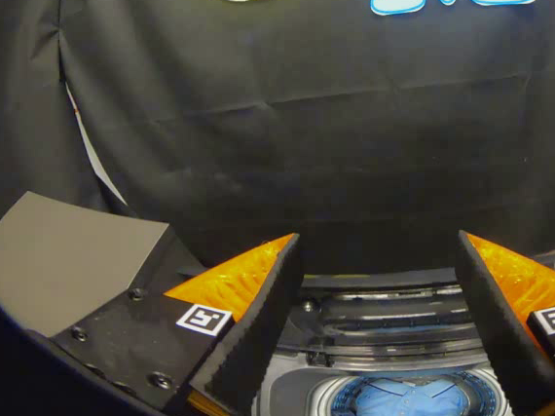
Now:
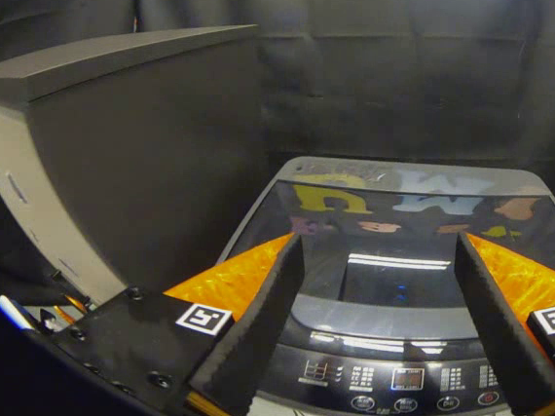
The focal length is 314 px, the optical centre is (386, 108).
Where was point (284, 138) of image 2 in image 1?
[264, 214]
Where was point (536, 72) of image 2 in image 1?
[544, 110]
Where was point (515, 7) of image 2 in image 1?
[513, 33]
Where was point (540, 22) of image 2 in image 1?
[545, 48]
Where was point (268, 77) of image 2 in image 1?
[231, 152]
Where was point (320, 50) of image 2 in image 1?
[281, 117]
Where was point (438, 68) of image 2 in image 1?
[427, 123]
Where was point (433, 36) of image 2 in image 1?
[415, 85]
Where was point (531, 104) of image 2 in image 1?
[540, 145]
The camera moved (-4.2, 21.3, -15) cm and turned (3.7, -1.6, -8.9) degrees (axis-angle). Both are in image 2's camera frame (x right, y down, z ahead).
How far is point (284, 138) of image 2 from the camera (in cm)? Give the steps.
In image 1: (264, 214)
Lens distortion: too large to triangulate
Depth: about 89.2 cm
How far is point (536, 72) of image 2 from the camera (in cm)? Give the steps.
In image 1: (544, 110)
Lens distortion: too large to triangulate
Depth: about 77.8 cm
